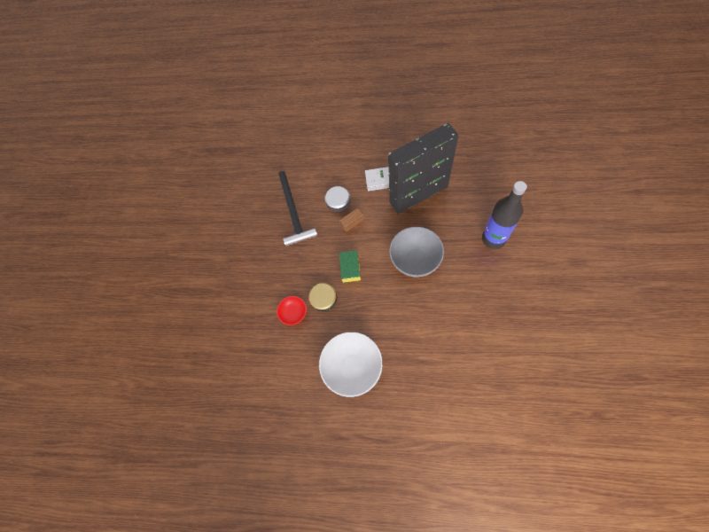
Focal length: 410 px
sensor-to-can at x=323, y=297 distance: 4.1 feet
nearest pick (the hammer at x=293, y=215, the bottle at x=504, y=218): the bottle
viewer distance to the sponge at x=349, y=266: 4.2 feet
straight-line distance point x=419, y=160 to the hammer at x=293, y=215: 1.5 feet
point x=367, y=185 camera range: 4.5 feet
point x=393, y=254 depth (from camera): 4.2 feet
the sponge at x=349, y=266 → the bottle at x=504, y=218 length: 1.6 feet
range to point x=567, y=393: 3.6 feet
